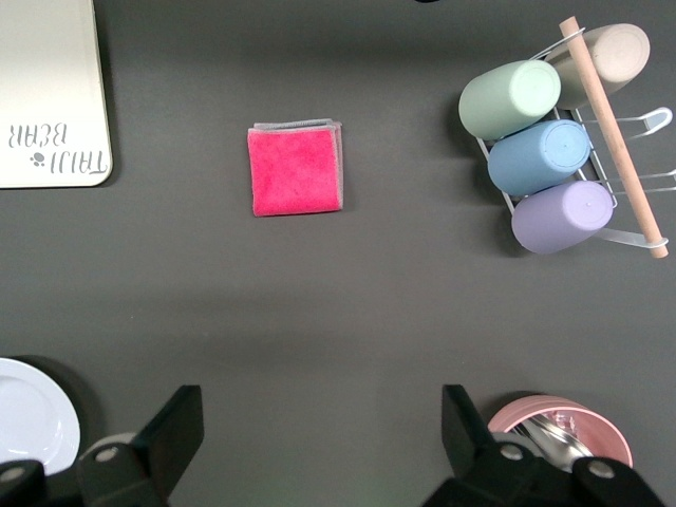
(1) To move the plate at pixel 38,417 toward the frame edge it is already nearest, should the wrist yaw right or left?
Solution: Right.
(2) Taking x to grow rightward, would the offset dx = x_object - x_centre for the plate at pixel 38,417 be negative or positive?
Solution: Negative.
